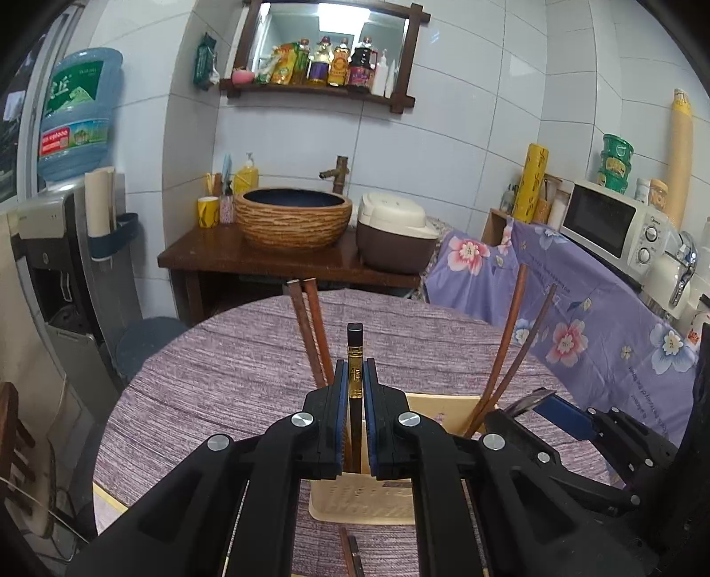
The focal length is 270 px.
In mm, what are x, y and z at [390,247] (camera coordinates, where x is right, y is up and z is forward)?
(90, 131, 702)

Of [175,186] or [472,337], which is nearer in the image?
[472,337]

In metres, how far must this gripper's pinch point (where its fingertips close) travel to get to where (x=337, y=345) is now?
0.330

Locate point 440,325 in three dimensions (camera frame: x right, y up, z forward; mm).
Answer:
(178, -57, 554)

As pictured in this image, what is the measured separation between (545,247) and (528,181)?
315mm

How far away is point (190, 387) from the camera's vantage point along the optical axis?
1.041 feet

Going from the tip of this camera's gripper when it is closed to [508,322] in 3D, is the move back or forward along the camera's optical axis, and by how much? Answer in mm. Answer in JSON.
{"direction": "forward", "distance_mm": 56}

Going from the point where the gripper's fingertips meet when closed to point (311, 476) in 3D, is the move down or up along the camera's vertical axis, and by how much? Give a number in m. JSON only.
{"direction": "down", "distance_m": 0.017}

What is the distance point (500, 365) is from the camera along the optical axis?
0.610ft

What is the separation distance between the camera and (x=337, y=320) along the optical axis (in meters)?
0.519

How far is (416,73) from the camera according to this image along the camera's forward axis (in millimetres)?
821

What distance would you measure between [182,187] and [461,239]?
3.067 ft

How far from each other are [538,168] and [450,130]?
415mm

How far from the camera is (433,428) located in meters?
0.073

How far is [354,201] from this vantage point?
3.596 feet

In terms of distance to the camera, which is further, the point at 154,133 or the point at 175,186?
the point at 175,186

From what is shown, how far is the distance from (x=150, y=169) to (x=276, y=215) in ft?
1.441

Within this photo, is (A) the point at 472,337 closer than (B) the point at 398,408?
No

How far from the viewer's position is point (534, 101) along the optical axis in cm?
86.8

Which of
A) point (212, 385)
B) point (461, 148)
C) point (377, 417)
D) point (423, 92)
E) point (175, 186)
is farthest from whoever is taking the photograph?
point (461, 148)

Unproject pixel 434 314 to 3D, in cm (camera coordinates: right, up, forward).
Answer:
(17.3, -3.7, 58.2)

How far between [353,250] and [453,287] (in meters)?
0.326

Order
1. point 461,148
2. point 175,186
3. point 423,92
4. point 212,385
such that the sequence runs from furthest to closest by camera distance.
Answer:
point 461,148 > point 423,92 > point 175,186 > point 212,385

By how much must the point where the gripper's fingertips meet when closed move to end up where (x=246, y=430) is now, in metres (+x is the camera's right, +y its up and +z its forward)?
(-0.134, -0.128, 0.156)

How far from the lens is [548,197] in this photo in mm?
907

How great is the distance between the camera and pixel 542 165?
2.774 feet

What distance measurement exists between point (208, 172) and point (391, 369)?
102.1cm
